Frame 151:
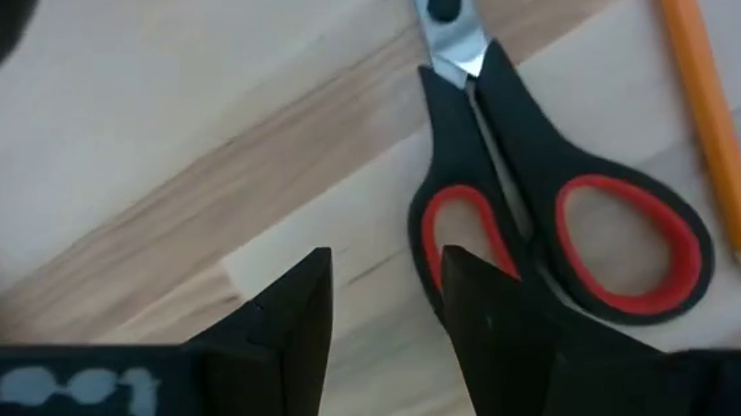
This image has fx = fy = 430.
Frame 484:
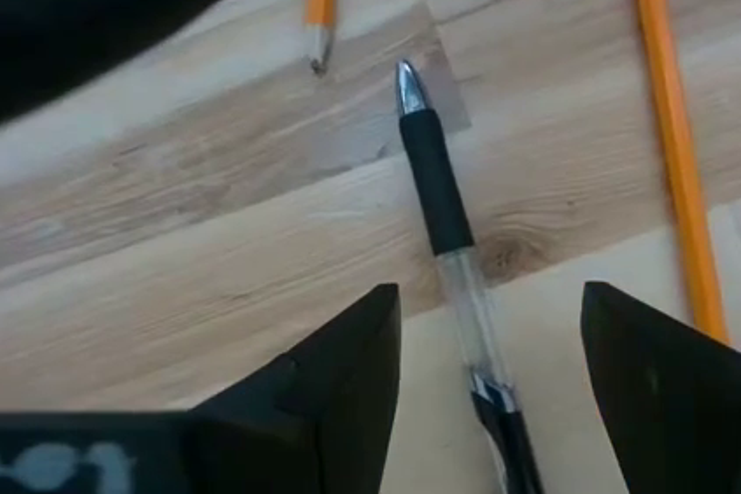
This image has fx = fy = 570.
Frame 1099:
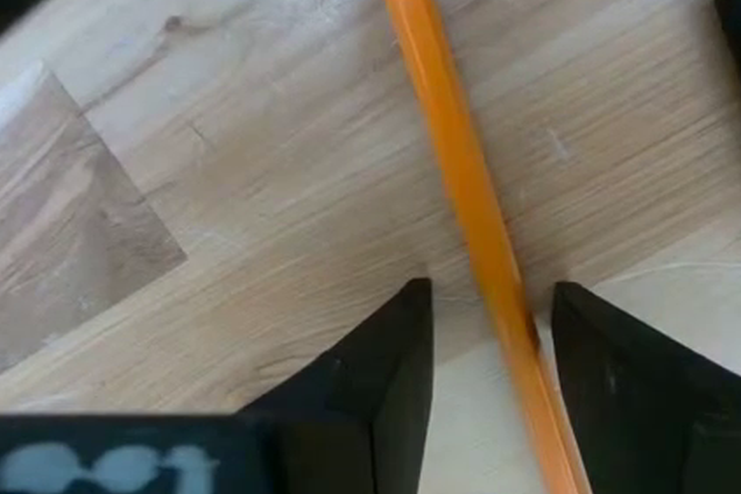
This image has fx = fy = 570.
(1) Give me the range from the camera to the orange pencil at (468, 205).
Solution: 8.8 centimeters
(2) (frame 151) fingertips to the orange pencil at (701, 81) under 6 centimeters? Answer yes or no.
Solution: no
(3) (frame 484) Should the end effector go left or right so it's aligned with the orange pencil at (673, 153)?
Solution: right
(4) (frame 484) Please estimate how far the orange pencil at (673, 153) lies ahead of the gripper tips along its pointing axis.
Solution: 5.4 centimeters
